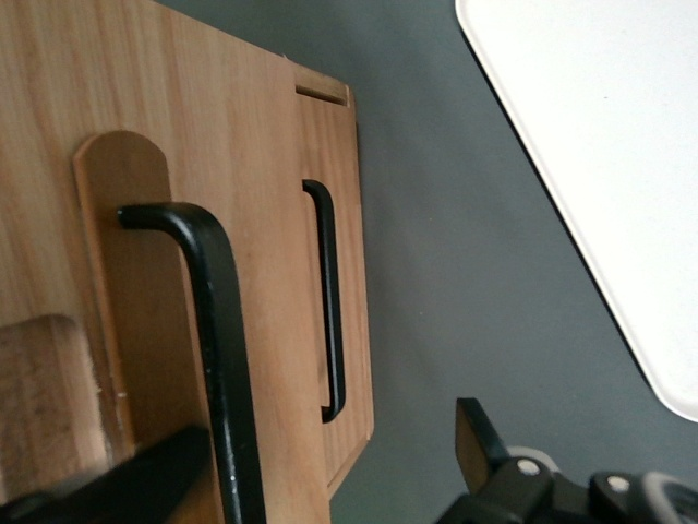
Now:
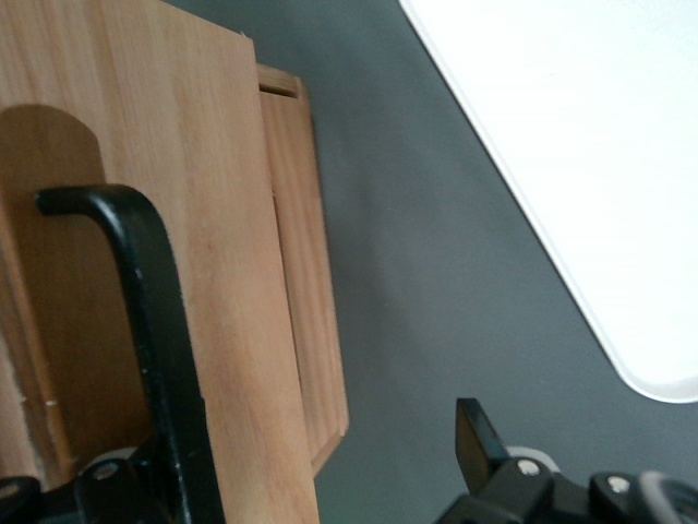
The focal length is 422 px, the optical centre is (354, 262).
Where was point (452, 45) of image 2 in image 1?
[505, 63]
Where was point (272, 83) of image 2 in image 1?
[325, 91]
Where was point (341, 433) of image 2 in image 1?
[368, 437]
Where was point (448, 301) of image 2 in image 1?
[484, 312]
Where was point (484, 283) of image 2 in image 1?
[522, 296]
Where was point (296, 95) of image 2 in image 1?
[345, 103]
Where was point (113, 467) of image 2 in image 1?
on the gripper
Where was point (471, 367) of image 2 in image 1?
[503, 377]
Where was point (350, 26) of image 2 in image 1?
[402, 38]
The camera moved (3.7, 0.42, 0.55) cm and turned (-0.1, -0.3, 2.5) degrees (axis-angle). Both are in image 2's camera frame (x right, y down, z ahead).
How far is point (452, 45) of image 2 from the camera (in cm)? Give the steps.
Same point in image 1: (505, 63)
Lens distortion: small
Corrected for the turn = (505, 63) rotated by (0.1, 0.3, -2.5) degrees = (499, 55)
Parallax in x = 499 - 452 = 47 px
Pixels from centre = 499 - 354 = 145 px
Depth = (focal length · move right - pixels from centre · move ahead) / parallax = (422 · 3.7 - 145 · 0.55) / 47 = (1561.4 - 79.75) / 47 = 1481.65 / 47 = 31.5 cm
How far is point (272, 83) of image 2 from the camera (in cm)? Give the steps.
Same point in image 1: (325, 91)
Lens distortion: small
Corrected for the turn = (325, 91) rotated by (0.1, 0.3, -2.5) degrees = (320, 92)
Parallax in x = 320 - 272 = 48 px
Pixels from centre = 320 - 354 = -34 px
Depth = (focal length · move right - pixels from centre · move ahead) / parallax = (422 · 3.7 - (-34) · 0.55) / 48 = (1561.4 - (-18.7)) / 48 = 1580.1 / 48 = 32.9 cm
